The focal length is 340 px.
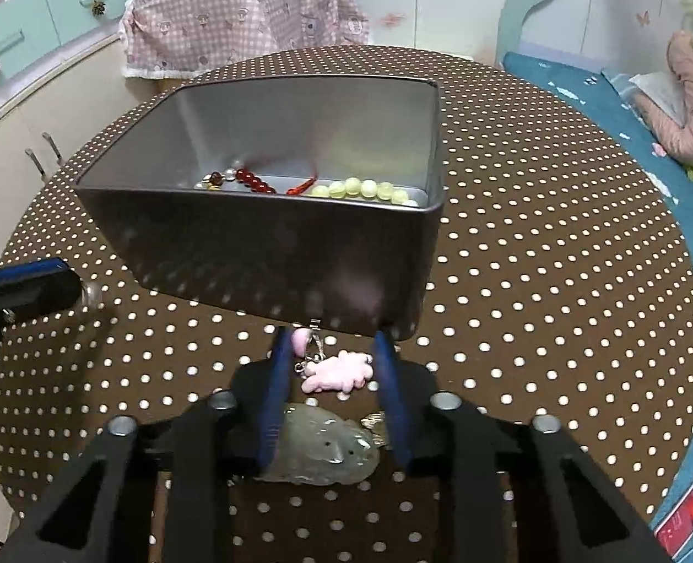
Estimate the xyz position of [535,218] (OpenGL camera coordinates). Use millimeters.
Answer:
(107, 33, -168)

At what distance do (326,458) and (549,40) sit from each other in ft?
5.489

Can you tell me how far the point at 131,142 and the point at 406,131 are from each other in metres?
0.134

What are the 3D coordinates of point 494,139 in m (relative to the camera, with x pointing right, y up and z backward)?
(0.110, 0.101, -0.216)

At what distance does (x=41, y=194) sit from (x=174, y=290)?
0.819 feet

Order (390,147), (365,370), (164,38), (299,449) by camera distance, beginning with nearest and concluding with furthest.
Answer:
(299,449)
(365,370)
(390,147)
(164,38)

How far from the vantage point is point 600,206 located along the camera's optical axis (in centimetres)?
17.1

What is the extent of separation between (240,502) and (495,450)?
3.37 inches

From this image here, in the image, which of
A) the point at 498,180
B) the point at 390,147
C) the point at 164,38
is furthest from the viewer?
the point at 164,38

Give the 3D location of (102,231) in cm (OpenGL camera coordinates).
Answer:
(-10.6, 2.0, -11.9)

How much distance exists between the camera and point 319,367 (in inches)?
4.87

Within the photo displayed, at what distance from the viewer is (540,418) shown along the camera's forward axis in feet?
0.230

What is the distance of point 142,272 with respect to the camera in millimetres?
139

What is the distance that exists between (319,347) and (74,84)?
1.022m

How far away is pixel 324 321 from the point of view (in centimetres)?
13.3

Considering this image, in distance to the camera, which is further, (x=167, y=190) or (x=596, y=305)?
(x=596, y=305)

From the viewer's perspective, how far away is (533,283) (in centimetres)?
14.3

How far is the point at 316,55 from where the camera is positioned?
352 mm

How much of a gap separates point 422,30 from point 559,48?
64.4 centimetres

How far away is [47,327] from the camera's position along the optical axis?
13.9 centimetres

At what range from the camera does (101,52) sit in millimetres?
626

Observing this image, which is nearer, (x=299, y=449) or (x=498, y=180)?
(x=299, y=449)

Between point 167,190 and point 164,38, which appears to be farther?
point 164,38
